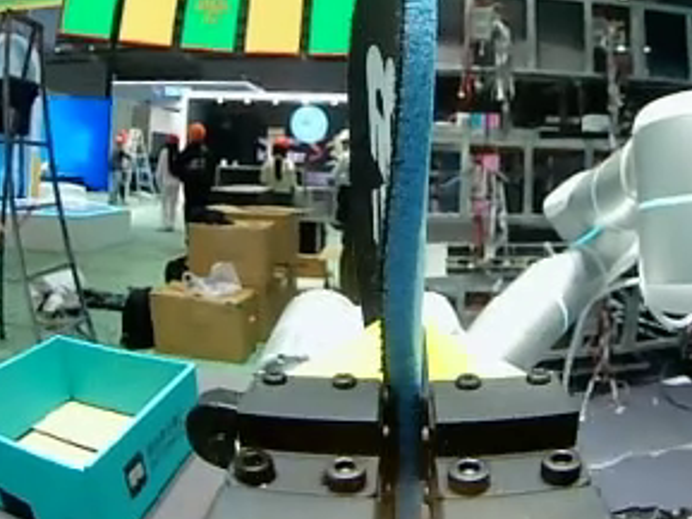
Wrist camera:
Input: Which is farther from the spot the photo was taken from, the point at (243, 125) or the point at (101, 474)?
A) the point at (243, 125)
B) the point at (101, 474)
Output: A
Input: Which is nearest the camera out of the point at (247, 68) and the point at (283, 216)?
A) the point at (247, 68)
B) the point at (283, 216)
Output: B
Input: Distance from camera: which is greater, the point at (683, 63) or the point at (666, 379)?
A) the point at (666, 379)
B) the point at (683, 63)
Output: A
